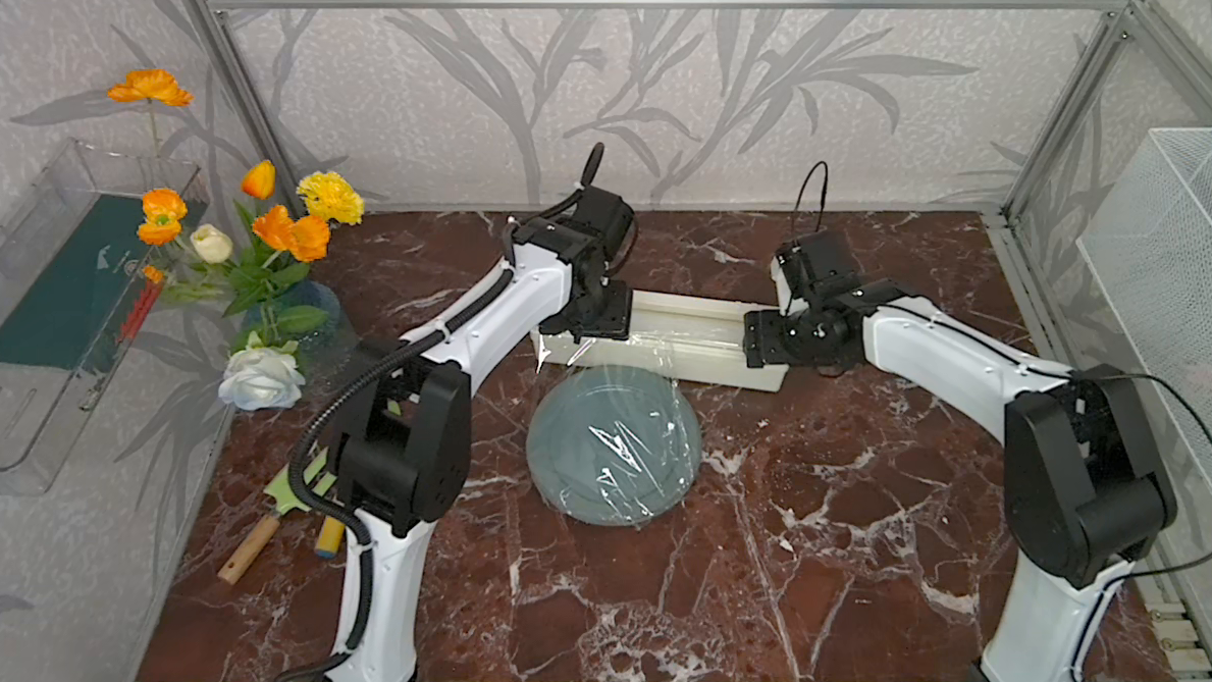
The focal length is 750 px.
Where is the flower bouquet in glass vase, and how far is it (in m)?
(268, 280), 0.854 m
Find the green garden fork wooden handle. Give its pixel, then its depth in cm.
(260, 533), 88.0 cm
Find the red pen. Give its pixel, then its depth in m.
(145, 304), 0.708 m
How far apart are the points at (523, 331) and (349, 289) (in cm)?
58.1
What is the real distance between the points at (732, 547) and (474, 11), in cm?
75.9
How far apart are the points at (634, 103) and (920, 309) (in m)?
0.592
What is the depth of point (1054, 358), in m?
1.084
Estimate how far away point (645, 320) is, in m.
1.006
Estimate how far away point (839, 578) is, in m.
0.861
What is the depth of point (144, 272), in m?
0.682
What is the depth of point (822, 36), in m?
1.037
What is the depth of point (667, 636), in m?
0.818
